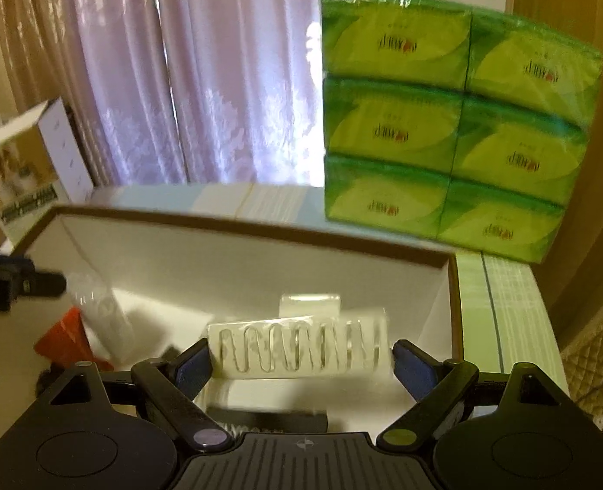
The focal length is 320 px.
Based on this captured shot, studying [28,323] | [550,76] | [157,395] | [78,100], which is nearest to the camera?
[157,395]

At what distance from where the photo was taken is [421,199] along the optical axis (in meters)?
0.314

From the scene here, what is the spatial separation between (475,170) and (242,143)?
1172 mm

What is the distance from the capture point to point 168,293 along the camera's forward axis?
0.284 m

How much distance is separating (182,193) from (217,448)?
436 millimetres

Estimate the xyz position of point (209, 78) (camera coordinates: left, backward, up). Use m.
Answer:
(0.358, -1.107, 0.655)

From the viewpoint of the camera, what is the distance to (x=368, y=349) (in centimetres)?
11.7

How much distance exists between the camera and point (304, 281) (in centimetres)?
21.8

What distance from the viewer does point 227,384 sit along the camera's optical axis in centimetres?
23.8

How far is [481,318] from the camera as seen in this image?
26.7cm

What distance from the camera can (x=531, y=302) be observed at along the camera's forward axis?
27.3 cm

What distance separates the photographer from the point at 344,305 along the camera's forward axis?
22.5 cm

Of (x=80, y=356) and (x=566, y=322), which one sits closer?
(x=80, y=356)

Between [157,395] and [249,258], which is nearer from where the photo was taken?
[157,395]

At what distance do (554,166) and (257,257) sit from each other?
281 mm

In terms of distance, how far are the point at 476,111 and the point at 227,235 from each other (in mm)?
234

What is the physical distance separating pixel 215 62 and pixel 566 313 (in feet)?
4.511

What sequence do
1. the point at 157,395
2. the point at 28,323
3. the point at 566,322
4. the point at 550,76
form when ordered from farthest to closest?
the point at 566,322 → the point at 28,323 → the point at 550,76 → the point at 157,395

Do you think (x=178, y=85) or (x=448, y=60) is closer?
(x=448, y=60)

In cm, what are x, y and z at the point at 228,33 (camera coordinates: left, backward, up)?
(27.2, -99.8, 79.5)

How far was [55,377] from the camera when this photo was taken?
0.651ft

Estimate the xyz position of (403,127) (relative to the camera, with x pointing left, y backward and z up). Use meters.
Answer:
(-0.094, -0.277, 0.111)

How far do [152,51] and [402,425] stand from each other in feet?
4.434
